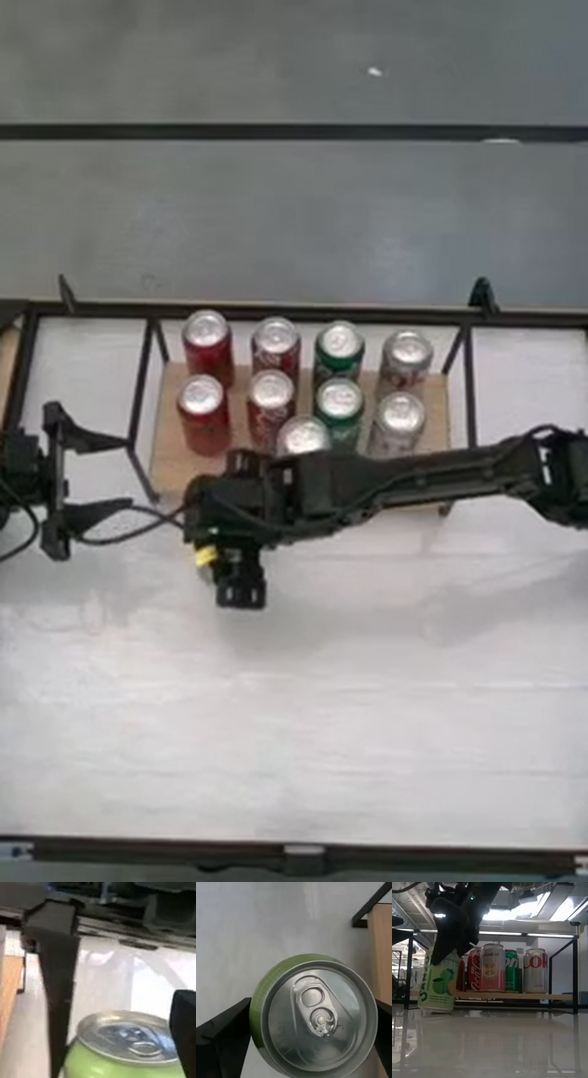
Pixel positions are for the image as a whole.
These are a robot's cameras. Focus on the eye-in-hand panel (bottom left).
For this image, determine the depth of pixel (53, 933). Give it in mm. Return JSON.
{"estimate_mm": 215}
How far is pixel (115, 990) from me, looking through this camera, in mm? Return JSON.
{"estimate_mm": 583}
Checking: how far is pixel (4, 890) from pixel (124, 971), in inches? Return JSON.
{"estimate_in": 17.4}
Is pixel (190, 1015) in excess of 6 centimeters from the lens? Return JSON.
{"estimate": true}
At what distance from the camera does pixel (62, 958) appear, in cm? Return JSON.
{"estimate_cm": 21.9}
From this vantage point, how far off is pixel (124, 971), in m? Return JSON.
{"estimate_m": 0.641}
